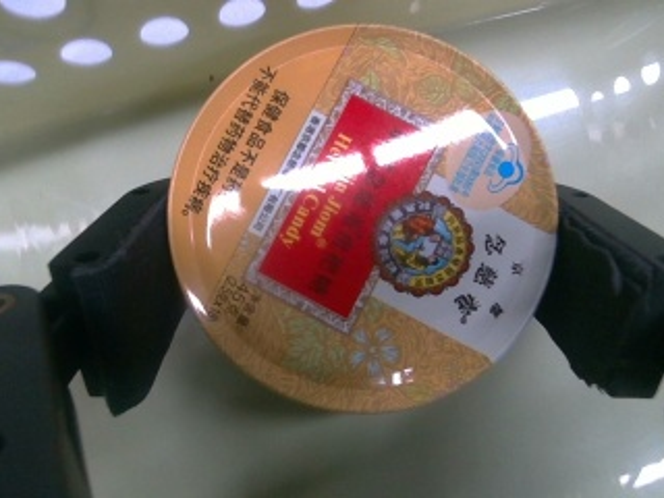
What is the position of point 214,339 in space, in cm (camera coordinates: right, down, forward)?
(-1.9, 1.4, 7.2)

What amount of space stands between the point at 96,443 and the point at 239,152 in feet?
0.237

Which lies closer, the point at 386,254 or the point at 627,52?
the point at 386,254

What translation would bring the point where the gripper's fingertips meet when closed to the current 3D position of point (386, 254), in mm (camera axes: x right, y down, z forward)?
(6, 5, -36)

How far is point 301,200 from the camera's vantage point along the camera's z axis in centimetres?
7.0

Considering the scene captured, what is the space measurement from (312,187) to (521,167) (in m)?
0.035

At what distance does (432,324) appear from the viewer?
0.238 feet

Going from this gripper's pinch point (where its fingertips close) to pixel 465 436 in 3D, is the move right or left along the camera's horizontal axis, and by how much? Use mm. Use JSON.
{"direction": "right", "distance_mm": 27}

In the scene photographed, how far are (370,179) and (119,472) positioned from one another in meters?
0.083

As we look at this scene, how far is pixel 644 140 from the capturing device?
103mm

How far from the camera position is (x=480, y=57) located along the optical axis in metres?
0.103

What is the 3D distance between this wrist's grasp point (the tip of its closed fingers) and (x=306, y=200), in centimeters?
3.8

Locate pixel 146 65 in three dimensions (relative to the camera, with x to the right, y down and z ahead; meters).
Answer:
(-0.037, -0.036, 0.088)

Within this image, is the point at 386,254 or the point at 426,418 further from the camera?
the point at 426,418

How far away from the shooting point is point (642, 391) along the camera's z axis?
0.071 meters

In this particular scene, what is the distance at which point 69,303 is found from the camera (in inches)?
2.49

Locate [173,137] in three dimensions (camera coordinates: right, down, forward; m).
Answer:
(-0.035, -0.025, 0.100)

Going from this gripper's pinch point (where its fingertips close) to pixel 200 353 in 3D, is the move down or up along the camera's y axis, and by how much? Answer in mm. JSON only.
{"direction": "down", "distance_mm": 27}

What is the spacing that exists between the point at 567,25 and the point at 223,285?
9.7cm

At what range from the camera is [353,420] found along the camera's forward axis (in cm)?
9.8

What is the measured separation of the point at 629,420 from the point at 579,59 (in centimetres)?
8.2

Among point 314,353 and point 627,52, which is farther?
point 627,52

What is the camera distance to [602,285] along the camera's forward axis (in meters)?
0.070

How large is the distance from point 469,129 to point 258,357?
0.050 m

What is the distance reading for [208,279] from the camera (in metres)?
0.071
